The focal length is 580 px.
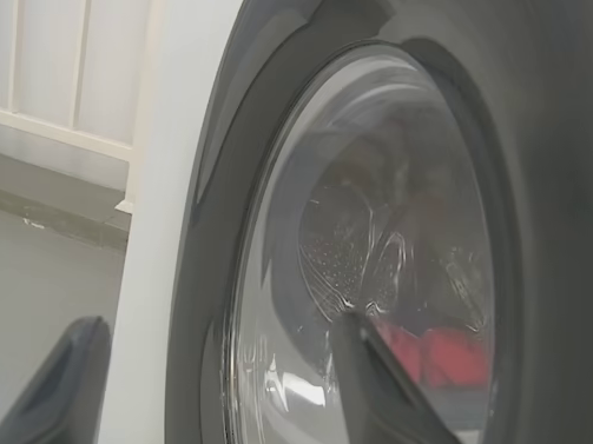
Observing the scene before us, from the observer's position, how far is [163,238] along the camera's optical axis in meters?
0.52

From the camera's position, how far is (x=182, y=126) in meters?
0.50

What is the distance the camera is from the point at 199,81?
0.49 m

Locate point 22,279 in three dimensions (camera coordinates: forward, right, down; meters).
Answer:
(1.236, -0.616, 0.129)

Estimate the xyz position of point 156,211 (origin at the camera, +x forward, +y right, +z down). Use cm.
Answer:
(52.2, -12.8, -0.9)

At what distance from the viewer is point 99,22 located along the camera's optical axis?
4.822 ft

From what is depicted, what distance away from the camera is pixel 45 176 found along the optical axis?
1.63 metres

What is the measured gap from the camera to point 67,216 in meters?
1.48

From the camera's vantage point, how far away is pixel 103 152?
5.156ft

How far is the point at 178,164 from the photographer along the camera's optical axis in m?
0.50

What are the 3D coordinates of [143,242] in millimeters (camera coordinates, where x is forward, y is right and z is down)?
(532, -143, 19)

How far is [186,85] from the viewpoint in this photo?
493 mm
